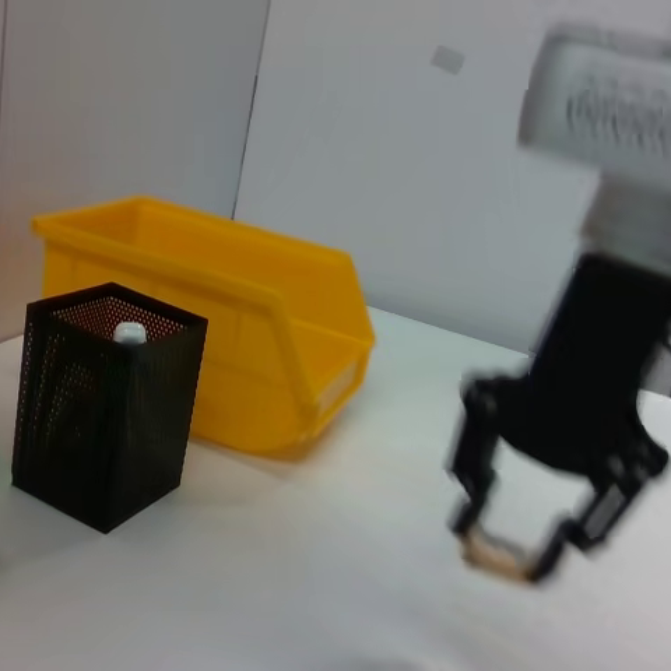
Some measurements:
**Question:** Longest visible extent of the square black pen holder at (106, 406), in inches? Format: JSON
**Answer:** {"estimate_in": 5.4}

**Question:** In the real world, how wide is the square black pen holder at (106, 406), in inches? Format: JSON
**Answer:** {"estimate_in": 3.8}

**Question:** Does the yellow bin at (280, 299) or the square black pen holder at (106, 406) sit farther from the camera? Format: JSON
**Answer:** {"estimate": "yellow bin"}

